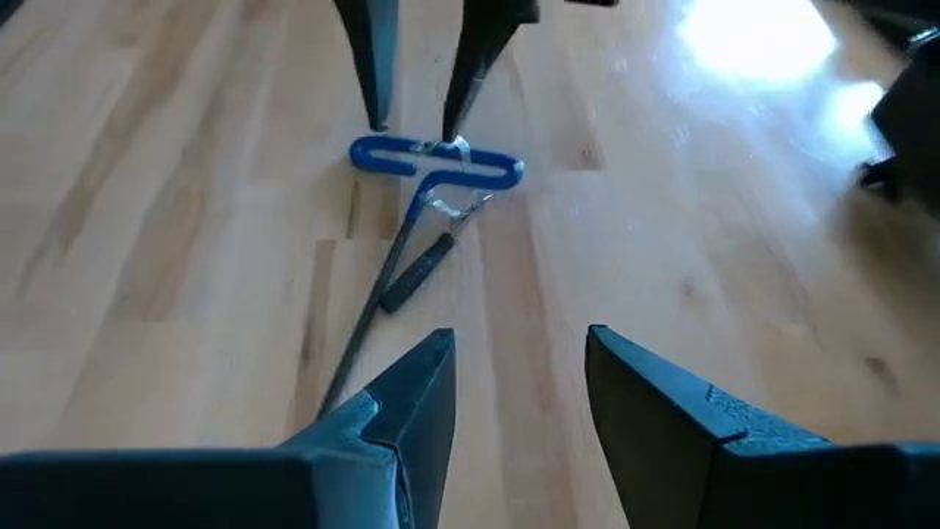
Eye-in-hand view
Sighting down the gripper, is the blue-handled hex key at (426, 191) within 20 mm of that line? no
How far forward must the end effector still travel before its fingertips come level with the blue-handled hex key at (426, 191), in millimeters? 181
